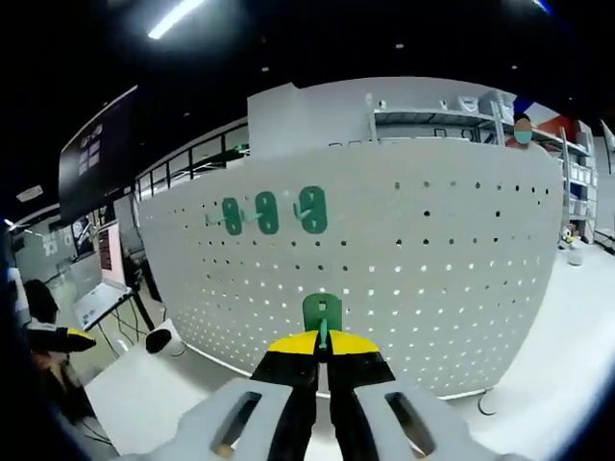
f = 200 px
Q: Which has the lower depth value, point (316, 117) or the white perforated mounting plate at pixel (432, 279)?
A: white perforated mounting plate at pixel (432, 279)
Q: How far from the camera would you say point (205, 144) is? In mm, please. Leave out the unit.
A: 3594
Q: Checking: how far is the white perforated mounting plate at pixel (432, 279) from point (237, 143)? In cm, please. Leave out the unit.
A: 407.4
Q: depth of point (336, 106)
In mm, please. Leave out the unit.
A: 2351
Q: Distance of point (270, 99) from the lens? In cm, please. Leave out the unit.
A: 239.0
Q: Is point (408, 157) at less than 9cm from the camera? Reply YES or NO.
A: NO
